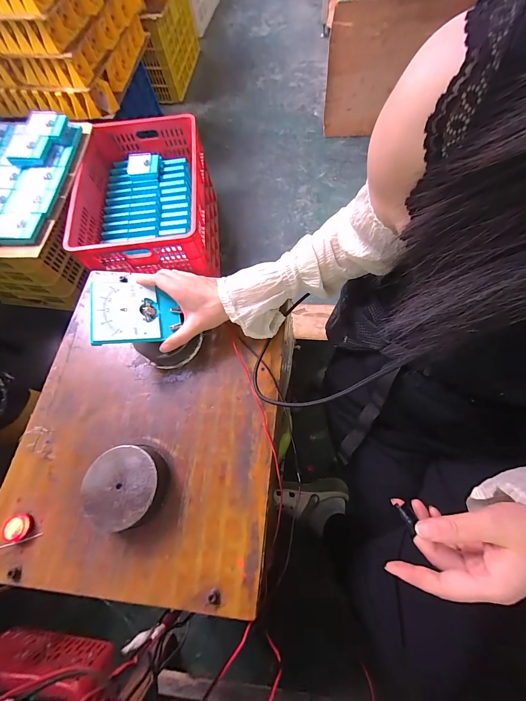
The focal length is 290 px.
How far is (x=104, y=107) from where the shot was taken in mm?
1053

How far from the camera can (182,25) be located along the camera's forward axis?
142.9 cm

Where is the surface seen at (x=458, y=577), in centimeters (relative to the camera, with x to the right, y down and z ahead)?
(16.3, 18.7, 23.6)

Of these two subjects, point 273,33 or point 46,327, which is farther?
point 273,33

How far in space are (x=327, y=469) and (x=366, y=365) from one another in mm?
627

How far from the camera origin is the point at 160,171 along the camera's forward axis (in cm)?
111.9

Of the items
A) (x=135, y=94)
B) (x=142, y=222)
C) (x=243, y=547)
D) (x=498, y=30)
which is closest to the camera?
(x=498, y=30)

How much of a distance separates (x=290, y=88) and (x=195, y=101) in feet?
1.745

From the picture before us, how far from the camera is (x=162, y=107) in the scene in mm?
1536

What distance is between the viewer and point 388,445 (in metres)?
0.438

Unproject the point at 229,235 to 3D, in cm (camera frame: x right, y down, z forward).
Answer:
(-14.2, -51.5, 126.5)

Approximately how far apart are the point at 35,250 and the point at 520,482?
1179 mm

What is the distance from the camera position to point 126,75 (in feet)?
3.628

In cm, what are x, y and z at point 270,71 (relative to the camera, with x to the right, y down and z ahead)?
(5.2, -160.8, 157.6)

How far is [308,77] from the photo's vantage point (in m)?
1.542

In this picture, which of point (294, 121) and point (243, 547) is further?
point (294, 121)

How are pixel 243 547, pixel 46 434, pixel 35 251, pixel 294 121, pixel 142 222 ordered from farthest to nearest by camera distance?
pixel 294 121 → pixel 142 222 → pixel 35 251 → pixel 46 434 → pixel 243 547

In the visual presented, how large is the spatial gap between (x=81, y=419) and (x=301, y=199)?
1.277 m

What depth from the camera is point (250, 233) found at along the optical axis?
1.277 meters

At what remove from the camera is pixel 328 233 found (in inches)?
15.05

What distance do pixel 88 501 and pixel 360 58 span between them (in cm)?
175.0

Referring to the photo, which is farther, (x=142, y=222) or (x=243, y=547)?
(x=142, y=222)

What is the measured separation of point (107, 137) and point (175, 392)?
1167 mm
